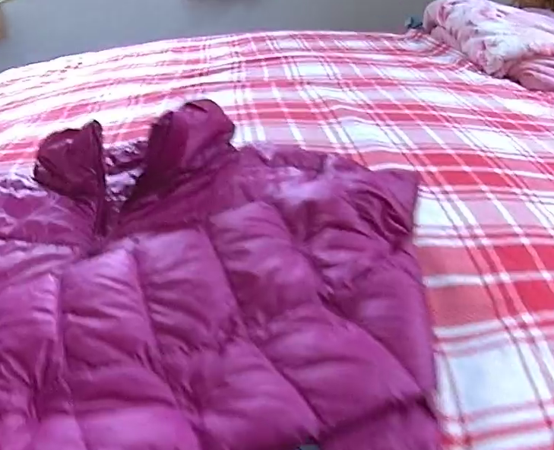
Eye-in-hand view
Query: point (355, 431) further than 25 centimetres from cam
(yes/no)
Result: no
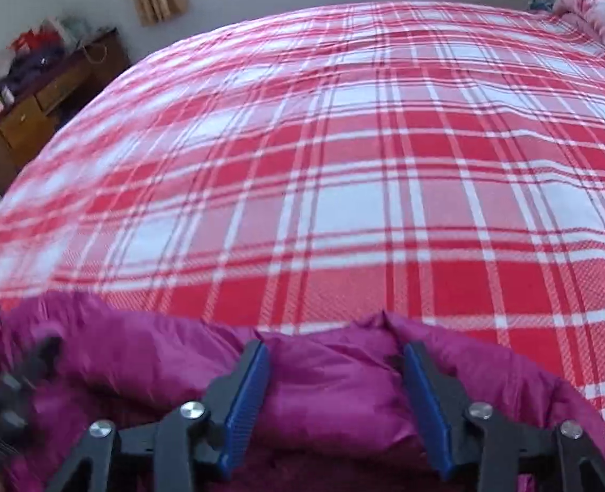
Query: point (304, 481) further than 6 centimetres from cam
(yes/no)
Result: yes
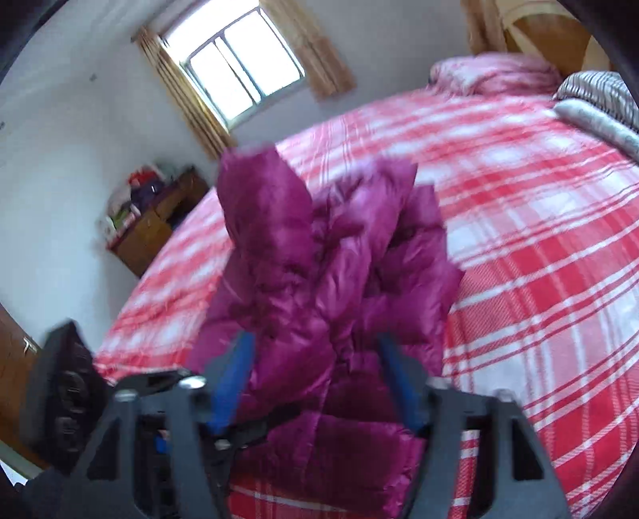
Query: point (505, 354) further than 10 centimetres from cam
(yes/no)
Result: yes
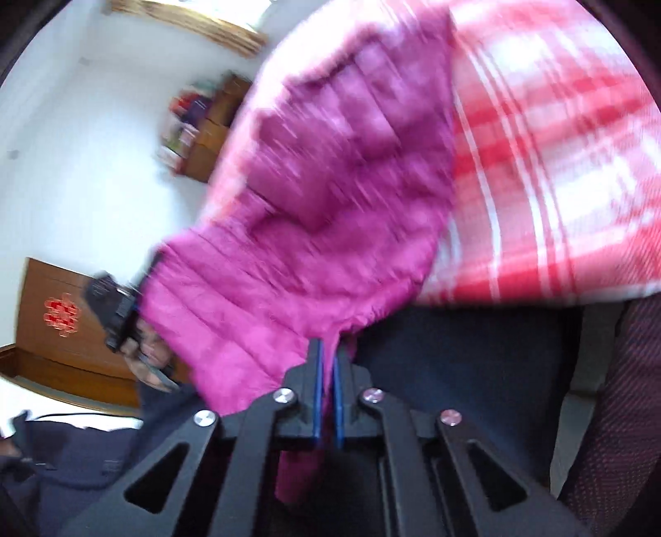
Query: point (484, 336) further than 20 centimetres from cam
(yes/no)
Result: no
